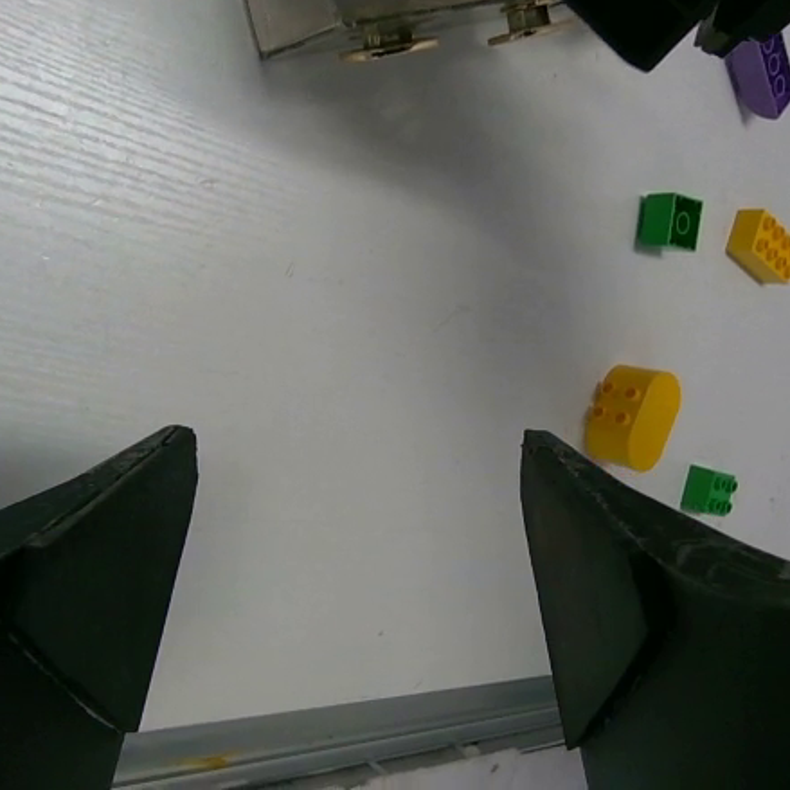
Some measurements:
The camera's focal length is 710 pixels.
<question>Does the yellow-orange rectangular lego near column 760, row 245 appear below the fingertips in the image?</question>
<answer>No.</answer>
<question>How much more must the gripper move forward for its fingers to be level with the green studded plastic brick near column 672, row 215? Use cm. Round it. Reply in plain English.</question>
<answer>Looking down the gripper's axis, the fingertips are behind the green studded plastic brick near column 672, row 215 by 25cm.</answer>
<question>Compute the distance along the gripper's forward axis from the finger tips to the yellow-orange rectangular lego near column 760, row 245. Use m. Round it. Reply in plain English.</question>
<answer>Along where the gripper points, the separation between its tips and the yellow-orange rectangular lego near column 760, row 245 is 0.29m.</answer>
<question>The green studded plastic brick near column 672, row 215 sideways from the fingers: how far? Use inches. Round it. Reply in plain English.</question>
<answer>The left-right offset of the green studded plastic brick near column 672, row 215 with respect to the end effector is 7in right.</answer>
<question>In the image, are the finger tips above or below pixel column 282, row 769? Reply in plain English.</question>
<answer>The finger tips appear above pixel column 282, row 769 in the image.</answer>
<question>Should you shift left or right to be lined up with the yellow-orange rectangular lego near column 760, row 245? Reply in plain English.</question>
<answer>Compared with the jaws, the yellow-orange rectangular lego near column 760, row 245 is off to the right.</answer>
